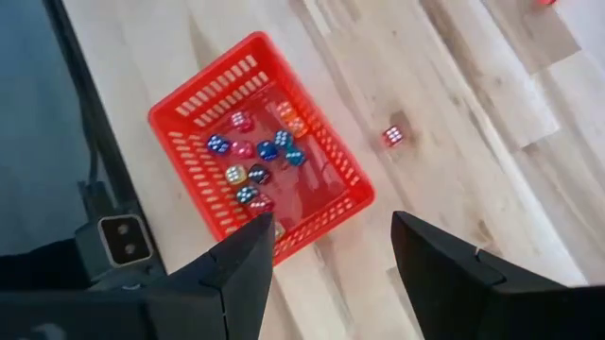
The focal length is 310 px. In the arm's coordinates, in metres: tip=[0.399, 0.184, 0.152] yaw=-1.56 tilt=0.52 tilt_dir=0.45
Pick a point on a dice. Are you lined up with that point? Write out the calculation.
Dice: at (259, 175)
Spot straight below the gripper: (360, 212)
Offset right in the picture ≈ -0.089 m
Offset up in the picture ≈ 0.030 m
Picture right, in the arm's axes = (cos(yaw), sin(yaw)) = (cos(-1.56), sin(-1.56)) = (0.011, -1.000)
Picture up, in the arm's axes = (-sin(yaw), cos(yaw)) = (1.000, 0.011)
Move = offset right × picture right + offset up × picture up = -0.089 × (0.011, -1.000) + 0.030 × (1.000, 0.011) = (0.029, 0.089) m
Target = tip + move = (0.399, 0.184) + (0.029, 0.089) = (0.428, 0.273) m
Length of the move = √(0.029² + 0.089²) = 0.094 m
Lined up (within 0.02 m)? 0.094 ≥ 0.02, so no
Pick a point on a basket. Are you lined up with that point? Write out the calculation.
Basket: at (319, 192)
Spot straight below the gripper: (360, 212)
Offset right in the picture ≈ -0.039 m
Offset up in the picture ≈ 0.015 m
Picture right, in the arm's axes = (cos(yaw), sin(yaw)) = (cos(-1.56), sin(-1.56)) = (0.011, -1.000)
Picture up, in the arm's axes = (-sin(yaw), cos(yaw)) = (1.000, 0.011)
Move = offset right × picture right + offset up × picture up = -0.039 × (0.011, -1.000) + 0.015 × (1.000, 0.011) = (0.015, 0.039) m
Target = tip + move = (0.399, 0.184) + (0.015, 0.039) = (0.414, 0.223) m
Length of the move = √(0.015² + 0.039²) = 0.042 m
Lined up (within 0.02 m)? 0.042 ≥ 0.02, so no
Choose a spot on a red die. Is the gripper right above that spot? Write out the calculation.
Red die: at (242, 122)
Spot straight below the gripper: (360, 212)
Offset right in the picture ≈ -0.103 m
Offset up in the picture ≈ 0.077 m
Picture right, in the arm's axes = (cos(yaw), sin(yaw)) = (cos(-1.56), sin(-1.56)) = (0.011, -1.000)
Picture up, in the arm's axes = (-sin(yaw), cos(yaw)) = (1.000, 0.011)
Move = offset right × picture right + offset up × picture up = -0.103 × (0.011, -1.000) + 0.077 × (1.000, 0.011) = (0.076, 0.104) m
Target = tip + move = (0.399, 0.184) + (0.076, 0.104) = (0.475, 0.288) m
Length of the move = √(0.076² + 0.104²) = 0.129 m
Lined up (within 0.02 m)? 0.129 ≥ 0.02, so no
